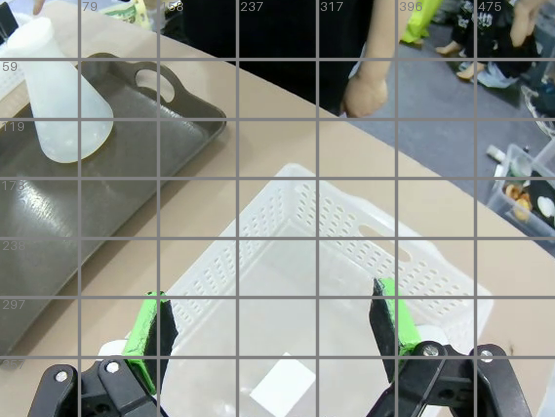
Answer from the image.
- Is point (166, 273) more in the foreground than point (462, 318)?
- no
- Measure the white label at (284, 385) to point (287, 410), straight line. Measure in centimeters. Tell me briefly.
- Approximately 2.3 cm.
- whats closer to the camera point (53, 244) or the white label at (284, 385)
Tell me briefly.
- The white label at (284, 385) is closer.
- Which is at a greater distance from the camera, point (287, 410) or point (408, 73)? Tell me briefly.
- Point (408, 73), it's more distant.
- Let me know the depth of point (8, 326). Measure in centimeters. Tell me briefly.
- About 28.6 cm from the camera.
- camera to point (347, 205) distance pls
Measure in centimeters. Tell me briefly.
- Its depth is about 29.6 cm.
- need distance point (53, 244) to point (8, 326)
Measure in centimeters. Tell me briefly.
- Around 10.8 cm.
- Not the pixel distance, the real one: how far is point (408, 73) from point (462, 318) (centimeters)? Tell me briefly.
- Somewhere around 179.0 cm.
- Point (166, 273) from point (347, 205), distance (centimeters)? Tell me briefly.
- Roughly 18.3 cm in a straight line.
